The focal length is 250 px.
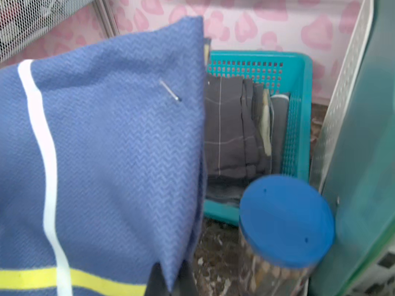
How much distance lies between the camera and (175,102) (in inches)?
3.75

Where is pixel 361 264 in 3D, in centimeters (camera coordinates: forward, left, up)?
(19.3, -11.2, -7.5)

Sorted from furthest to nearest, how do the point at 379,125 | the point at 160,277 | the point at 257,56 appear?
the point at 257,56, the point at 379,125, the point at 160,277

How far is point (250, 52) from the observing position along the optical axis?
0.540 meters

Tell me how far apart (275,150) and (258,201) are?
0.258 metres

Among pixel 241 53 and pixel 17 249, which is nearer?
pixel 17 249

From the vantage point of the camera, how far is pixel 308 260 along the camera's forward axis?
187 millimetres

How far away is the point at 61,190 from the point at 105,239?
32 millimetres

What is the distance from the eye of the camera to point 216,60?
1.836 feet

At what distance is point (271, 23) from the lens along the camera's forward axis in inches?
21.17

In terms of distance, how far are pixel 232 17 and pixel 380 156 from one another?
0.514m

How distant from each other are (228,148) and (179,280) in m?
0.349

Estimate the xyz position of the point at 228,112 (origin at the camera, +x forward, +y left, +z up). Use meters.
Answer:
(0.472, -0.055, 0.063)

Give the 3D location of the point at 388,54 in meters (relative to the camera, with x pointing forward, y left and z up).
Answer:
(0.159, -0.110, 0.051)

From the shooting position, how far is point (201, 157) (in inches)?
3.71

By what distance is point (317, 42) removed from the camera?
1.731 feet

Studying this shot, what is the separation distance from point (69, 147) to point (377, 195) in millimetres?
158

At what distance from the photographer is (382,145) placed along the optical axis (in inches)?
5.02

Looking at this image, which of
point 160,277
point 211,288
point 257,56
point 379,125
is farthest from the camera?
point 257,56

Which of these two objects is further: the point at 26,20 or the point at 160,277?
the point at 26,20

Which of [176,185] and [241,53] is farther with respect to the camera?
[241,53]

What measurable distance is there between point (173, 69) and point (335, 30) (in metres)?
0.518

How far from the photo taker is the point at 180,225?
0.292 feet
